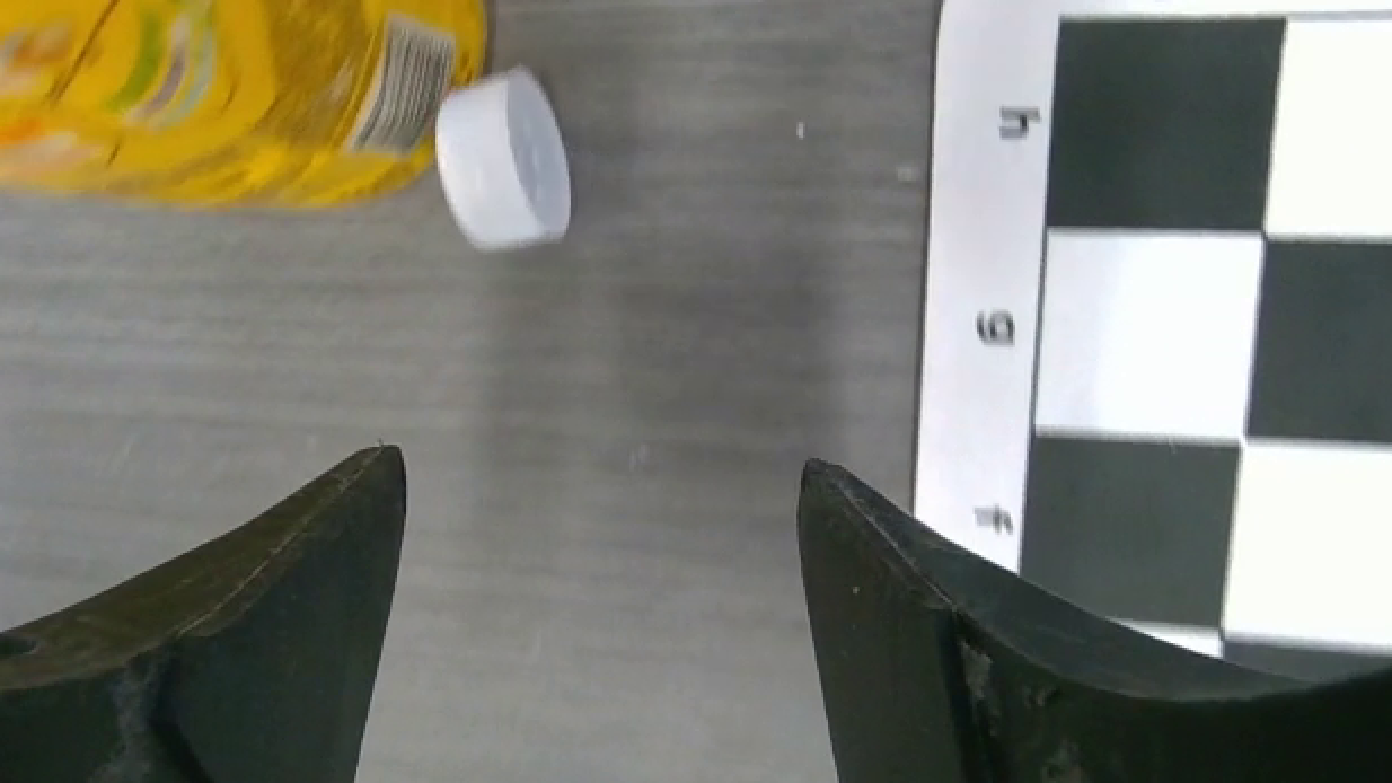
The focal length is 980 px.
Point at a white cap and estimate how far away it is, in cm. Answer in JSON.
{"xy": [499, 134], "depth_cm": 16.0}
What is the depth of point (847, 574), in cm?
11.7
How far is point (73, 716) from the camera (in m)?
0.062
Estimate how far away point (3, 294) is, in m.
0.227
